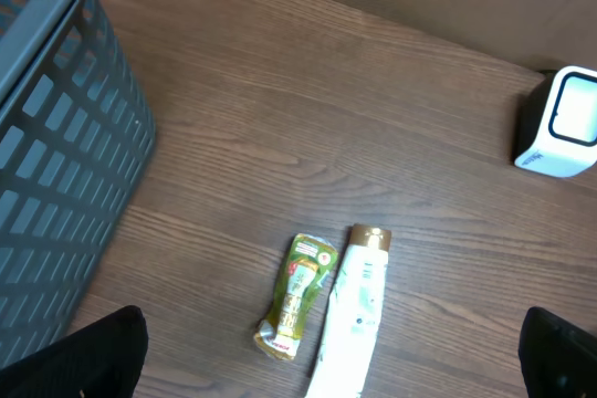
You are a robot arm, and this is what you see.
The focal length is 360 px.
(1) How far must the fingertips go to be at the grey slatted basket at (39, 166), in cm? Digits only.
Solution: 25.0
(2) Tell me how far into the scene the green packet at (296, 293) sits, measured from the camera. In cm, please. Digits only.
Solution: 38.3
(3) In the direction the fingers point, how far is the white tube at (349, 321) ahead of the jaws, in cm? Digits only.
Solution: 23.3
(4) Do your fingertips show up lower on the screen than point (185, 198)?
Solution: yes
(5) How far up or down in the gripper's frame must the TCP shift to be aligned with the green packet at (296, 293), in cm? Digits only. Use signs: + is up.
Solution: -18.6
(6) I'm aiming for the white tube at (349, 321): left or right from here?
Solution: right
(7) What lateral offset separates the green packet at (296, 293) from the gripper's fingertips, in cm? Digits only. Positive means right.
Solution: -3.3
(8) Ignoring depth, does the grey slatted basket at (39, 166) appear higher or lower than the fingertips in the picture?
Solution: higher
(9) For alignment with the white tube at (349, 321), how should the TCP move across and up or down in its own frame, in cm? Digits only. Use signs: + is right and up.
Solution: (2.5, -22.9)
